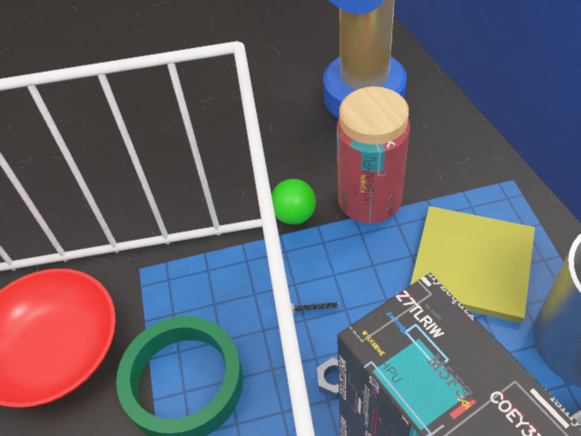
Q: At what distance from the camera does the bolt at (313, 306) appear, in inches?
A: 21.2 inches
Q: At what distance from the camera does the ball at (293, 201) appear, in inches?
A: 22.4 inches
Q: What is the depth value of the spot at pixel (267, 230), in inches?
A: 13.3 inches
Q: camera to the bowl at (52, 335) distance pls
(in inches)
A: 21.4 inches
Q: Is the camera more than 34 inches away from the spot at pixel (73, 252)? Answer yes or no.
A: no
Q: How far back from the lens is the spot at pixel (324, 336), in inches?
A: 20.8 inches
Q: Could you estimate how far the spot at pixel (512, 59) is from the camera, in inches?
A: 36.8 inches
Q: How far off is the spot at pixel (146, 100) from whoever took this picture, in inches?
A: 28.5 inches
